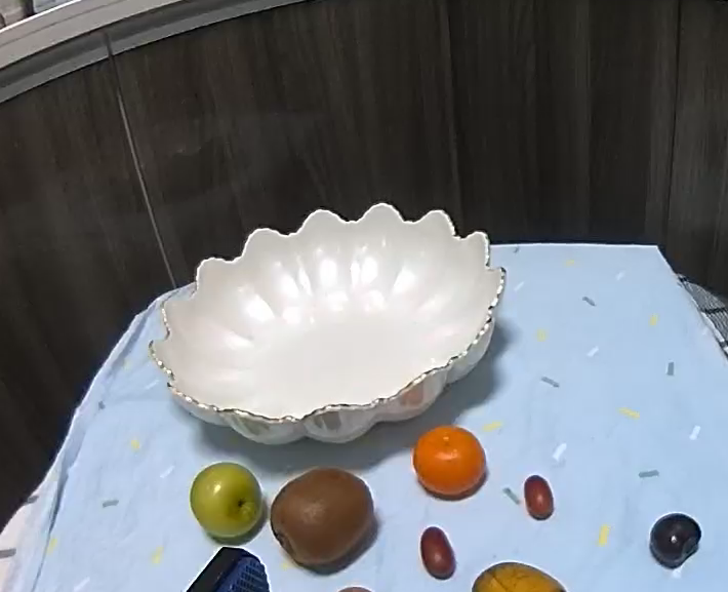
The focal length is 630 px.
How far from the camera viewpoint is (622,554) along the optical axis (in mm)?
315

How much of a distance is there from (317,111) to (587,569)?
2.079 feet

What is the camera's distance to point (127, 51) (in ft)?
2.09

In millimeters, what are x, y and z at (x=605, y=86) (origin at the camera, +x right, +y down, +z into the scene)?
(241, -227, 608)

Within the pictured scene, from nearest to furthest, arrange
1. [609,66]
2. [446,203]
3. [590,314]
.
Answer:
1. [590,314]
2. [609,66]
3. [446,203]

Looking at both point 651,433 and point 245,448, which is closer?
point 651,433

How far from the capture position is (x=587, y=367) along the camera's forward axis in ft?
1.50

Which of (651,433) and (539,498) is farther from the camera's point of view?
(651,433)

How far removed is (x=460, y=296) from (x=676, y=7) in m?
0.34

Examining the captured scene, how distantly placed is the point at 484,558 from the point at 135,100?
59.7cm

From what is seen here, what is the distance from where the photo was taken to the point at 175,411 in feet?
1.66

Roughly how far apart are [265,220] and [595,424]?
0.53 meters

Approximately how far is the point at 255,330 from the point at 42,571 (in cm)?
27.9

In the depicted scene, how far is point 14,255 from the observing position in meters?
0.66

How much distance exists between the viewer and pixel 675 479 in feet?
1.15

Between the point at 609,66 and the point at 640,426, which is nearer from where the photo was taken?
the point at 640,426

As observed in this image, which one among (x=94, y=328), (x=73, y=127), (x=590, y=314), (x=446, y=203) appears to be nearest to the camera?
(x=590, y=314)

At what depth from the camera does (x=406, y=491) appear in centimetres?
39.5

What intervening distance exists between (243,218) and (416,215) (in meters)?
0.27

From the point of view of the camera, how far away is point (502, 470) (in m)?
0.39

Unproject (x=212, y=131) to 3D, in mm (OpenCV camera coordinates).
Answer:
(-186, -194, 726)

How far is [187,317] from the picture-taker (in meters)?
0.53

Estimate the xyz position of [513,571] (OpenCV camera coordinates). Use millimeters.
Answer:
(73, 142, 297)
